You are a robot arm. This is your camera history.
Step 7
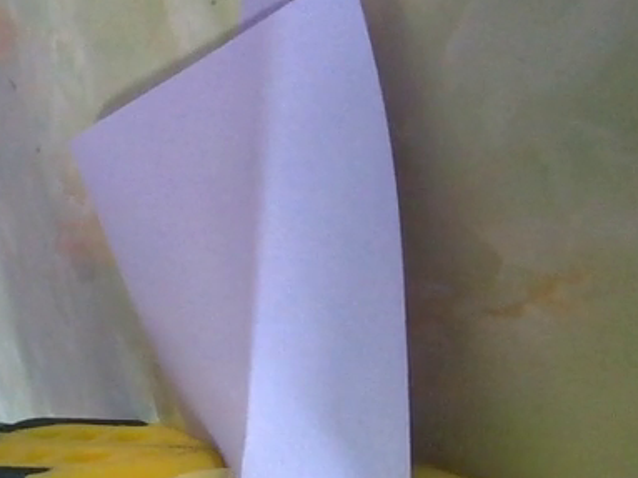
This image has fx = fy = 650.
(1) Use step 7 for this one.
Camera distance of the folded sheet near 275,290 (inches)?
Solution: 4.1
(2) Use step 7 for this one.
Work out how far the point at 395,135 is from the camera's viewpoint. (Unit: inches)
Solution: 3.2
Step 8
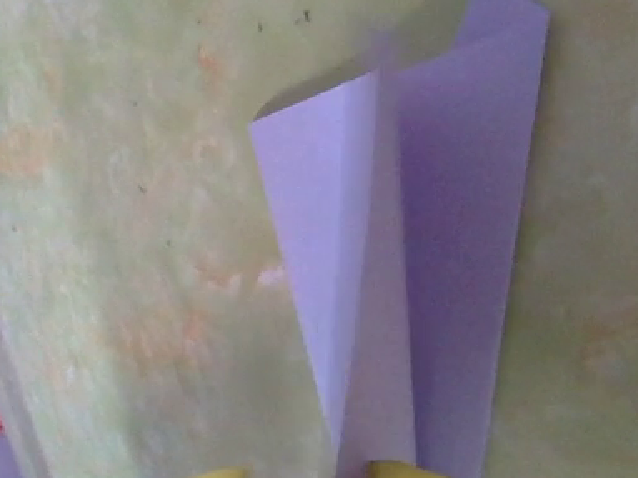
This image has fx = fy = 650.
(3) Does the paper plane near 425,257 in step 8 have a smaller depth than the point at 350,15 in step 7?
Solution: no
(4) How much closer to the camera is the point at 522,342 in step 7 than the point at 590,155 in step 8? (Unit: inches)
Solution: 1.0
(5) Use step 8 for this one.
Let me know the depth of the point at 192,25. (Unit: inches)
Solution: 6.8
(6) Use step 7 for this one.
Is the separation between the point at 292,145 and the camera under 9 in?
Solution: yes
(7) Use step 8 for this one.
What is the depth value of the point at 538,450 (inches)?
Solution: 4.9
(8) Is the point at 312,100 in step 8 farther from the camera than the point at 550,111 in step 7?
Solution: yes
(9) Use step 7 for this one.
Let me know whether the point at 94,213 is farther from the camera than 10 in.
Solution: no
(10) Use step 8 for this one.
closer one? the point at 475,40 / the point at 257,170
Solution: point at 475,40
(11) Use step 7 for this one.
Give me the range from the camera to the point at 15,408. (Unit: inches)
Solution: 14.2
